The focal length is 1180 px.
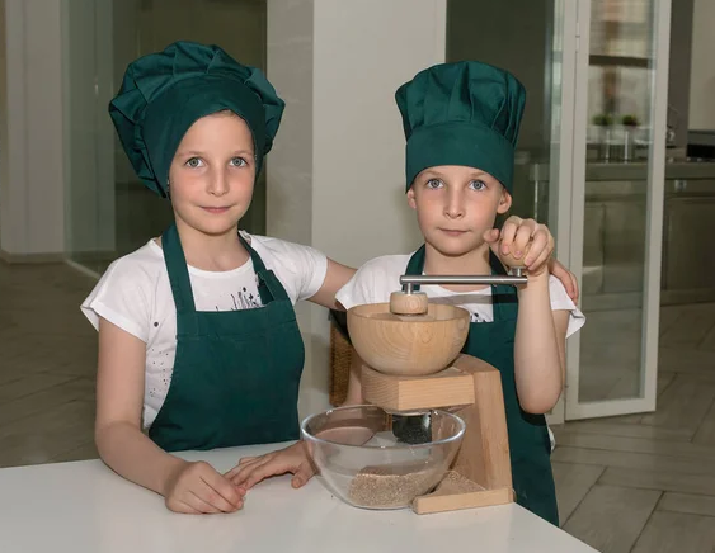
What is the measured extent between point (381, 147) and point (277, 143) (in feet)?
1.02

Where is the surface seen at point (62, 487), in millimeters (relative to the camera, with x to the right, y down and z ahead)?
(-357, 256, 1431)

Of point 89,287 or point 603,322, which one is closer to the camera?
point 603,322

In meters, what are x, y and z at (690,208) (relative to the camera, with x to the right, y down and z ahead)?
(1.98, -0.40, 7.05)

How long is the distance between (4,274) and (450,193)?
6.67 meters

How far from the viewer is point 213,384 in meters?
1.75

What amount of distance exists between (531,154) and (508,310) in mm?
2488

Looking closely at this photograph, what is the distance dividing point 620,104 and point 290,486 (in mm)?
3201

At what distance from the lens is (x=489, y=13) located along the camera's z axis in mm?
3718

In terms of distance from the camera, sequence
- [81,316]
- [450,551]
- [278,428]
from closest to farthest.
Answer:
[450,551], [278,428], [81,316]

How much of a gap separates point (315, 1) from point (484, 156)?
1.72 metres

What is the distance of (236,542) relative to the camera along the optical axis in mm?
1246

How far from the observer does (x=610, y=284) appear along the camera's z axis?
4446 millimetres

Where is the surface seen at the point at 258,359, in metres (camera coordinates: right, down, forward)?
(-0.15, 0.13, 1.79)

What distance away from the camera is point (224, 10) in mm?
4985

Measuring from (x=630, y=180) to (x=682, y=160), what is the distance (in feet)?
10.9

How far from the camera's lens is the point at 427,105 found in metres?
1.61

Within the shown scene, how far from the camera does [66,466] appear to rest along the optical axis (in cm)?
153

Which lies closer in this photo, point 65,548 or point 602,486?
point 65,548

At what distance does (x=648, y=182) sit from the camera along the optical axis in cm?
444

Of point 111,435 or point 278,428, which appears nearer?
point 111,435

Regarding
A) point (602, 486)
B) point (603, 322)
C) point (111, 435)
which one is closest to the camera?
point (111, 435)

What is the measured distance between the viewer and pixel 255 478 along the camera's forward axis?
1432 millimetres
